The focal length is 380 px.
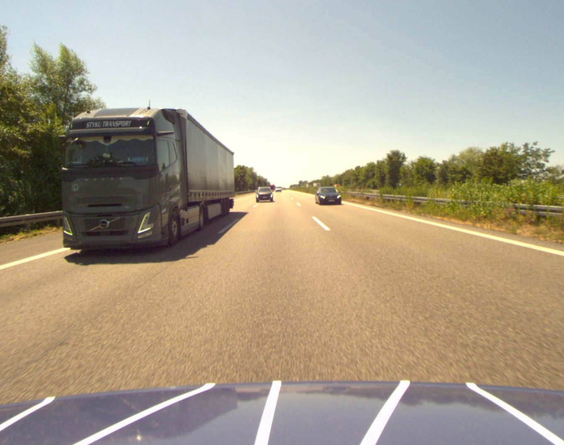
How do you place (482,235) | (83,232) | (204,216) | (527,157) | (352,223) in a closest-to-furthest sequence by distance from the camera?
1. (83,232)
2. (482,235)
3. (204,216)
4. (352,223)
5. (527,157)

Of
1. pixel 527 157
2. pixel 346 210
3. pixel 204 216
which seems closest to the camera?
pixel 204 216

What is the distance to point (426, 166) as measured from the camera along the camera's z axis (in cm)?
7917

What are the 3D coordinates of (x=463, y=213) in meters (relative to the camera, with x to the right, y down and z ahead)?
(7.23, -0.39, 15.21)

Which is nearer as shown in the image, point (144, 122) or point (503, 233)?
point (144, 122)

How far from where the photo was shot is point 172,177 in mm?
10248

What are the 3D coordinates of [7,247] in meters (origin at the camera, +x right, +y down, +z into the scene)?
(-8.81, 0.77, 12.12)

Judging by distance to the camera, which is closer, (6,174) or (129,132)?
(129,132)

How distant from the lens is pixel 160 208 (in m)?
9.37

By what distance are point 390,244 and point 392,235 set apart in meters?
1.64

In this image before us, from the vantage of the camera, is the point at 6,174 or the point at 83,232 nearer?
the point at 83,232

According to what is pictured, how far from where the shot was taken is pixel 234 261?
8648 mm

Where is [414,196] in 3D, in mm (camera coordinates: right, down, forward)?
(7800, -1562, 22313)

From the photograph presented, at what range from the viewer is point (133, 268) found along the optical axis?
829 cm

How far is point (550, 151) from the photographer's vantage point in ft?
163

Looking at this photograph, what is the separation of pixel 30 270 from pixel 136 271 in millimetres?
2528

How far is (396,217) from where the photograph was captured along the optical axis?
17918mm

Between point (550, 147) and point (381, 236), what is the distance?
51.0m

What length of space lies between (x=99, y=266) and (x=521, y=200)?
1275 cm

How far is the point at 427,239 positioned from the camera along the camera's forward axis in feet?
36.3

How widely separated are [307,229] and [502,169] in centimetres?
4746

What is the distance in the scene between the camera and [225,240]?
11994mm

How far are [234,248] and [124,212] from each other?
9.99 ft
